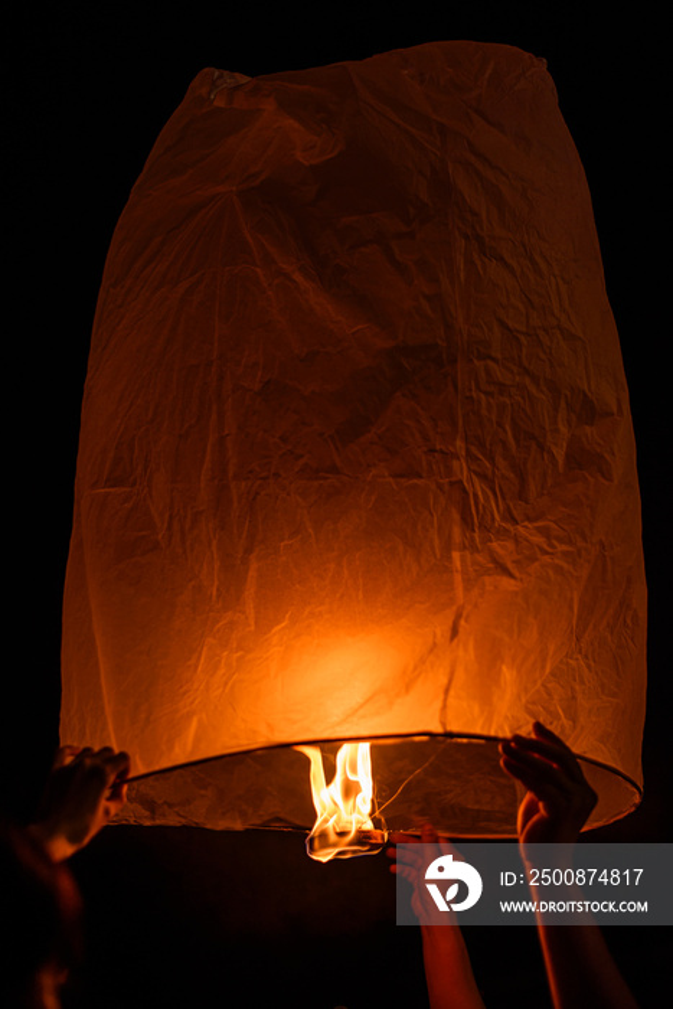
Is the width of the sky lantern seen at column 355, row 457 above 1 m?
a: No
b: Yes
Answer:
a
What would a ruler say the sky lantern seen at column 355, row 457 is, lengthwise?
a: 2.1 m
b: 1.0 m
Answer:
b
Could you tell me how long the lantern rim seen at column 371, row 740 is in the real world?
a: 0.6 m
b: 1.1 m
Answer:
a
